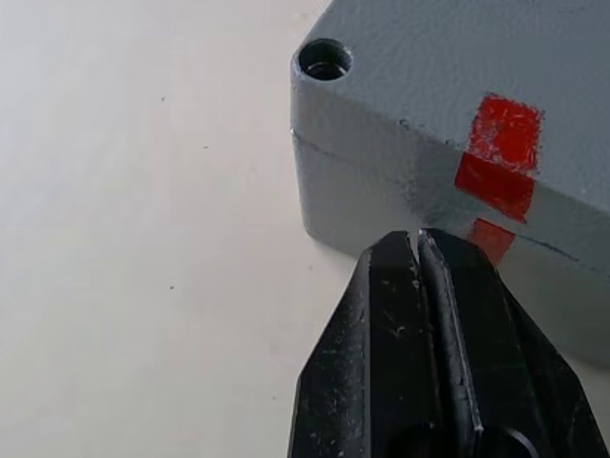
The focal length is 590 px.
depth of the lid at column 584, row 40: 86 millimetres
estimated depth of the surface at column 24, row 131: 150 millimetres
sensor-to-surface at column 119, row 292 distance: 133 millimetres
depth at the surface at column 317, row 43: 83 millimetres
